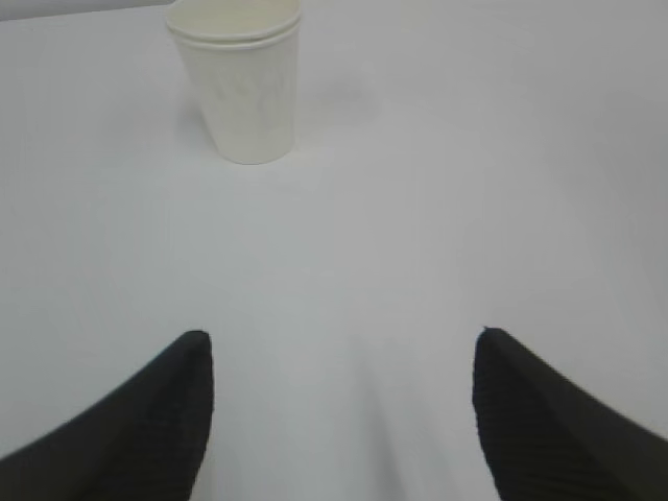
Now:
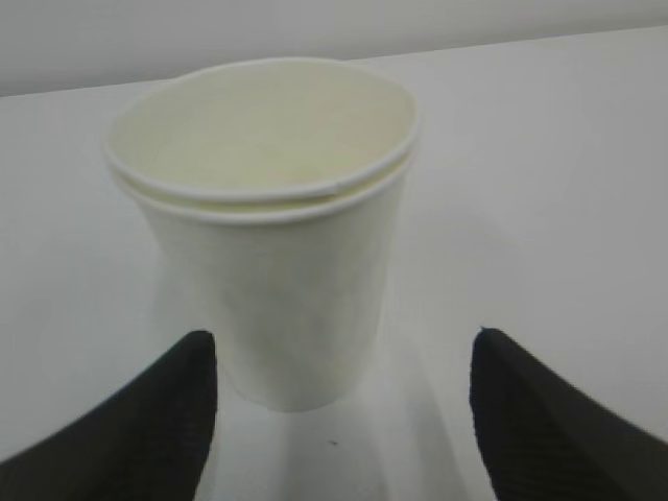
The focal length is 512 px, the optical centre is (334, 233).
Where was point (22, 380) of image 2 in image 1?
[112, 155]
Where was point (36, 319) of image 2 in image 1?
[111, 132]
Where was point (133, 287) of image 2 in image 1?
[162, 118]
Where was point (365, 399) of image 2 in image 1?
[288, 159]
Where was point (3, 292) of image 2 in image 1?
[88, 121]
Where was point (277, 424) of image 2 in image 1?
[244, 168]
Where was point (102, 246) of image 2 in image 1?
[140, 100]
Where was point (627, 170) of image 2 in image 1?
[455, 58]
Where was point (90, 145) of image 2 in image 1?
[117, 46]
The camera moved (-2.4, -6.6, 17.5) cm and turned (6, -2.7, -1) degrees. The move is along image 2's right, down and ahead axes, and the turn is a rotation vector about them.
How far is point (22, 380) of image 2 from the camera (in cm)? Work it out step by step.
Match in image 1: (112, 155)
Lens distortion: small
Without the rotation = (112, 155) rotated by (-6, 2.7, 1) degrees = (143, 207)
Parallax in y = 207 − 380 = -173 px
Pixels from centre = 207 − 233 = -26 px
Depth = (focal length × move down − pixels from centre × move ahead) ÷ parallax = (512 × (-6.6) − (-26) × 17.5) ÷ (-173) = (-3379.2 − (-455)) ÷ (-173) = -2924.2 ÷ (-173) = 16.9 cm
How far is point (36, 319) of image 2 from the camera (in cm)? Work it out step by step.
Match in image 1: (111, 132)
Lens distortion: small
Without the rotation = (111, 132) rotated by (-6, 2.7, 1) degrees = (144, 185)
Parallax in y = 185 − 319 = -134 px
Pixels from centre = 185 − 233 = -48 px
Depth = (focal length × move down − pixels from centre × move ahead) ÷ parallax = (512 × (-6.6) − (-48) × 17.5) ÷ (-134) = (-3379.2 − (-840)) ÷ (-134) = -2539.2 ÷ (-134) = 18.9 cm
